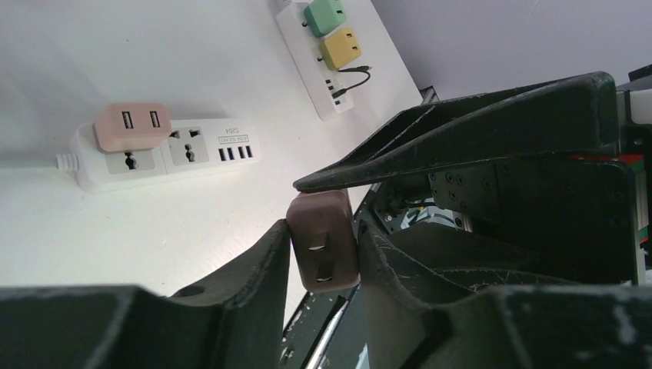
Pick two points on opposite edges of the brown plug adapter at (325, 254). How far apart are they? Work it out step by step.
Physical size ≈ 4.2 cm
Opposite edges: (315, 193), (331, 289)
Size in pixels = √((331 − 315)² + (289 − 193)²) = 97 px
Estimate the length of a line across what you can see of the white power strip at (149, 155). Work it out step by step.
Physical size ≈ 15.7 cm
Opposite edges: (77, 159), (260, 150)
Size in pixels = √((260 − 77)² + (159 − 150)²) = 183 px
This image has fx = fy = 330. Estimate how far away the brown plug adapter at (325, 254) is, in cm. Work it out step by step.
Depth = focal length × physical size / size in pixels = 330 × 4.2 / 97 = 14.3 cm
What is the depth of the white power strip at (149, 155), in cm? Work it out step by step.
Depth = focal length × physical size / size in pixels = 330 × 15.7 / 183 = 28.3 cm
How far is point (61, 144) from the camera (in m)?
0.254
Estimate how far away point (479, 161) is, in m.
0.122
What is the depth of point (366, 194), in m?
0.514
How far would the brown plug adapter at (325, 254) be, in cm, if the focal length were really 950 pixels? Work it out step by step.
Depth = focal length × physical size / size in pixels = 950 × 4.2 / 97 = 41.1 cm
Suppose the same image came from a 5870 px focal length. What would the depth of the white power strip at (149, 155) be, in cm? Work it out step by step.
Depth = focal length × physical size / size in pixels = 5870 × 15.7 / 183 = 503.6 cm
